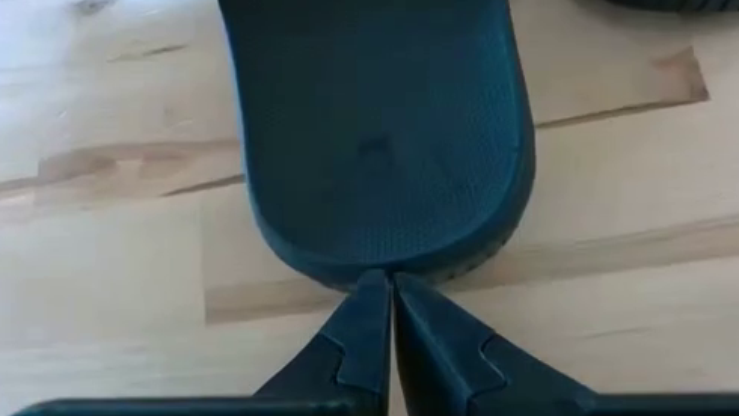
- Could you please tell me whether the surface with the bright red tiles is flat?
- It's pale wood, not red tiles.
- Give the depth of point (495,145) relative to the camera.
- 127 millimetres
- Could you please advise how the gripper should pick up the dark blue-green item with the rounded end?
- Pinch its raised rim gently but firmly between the two fingers, then lift slowly so it doesn't slip.
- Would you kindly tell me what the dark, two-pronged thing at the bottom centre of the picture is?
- The gripper's fingers.
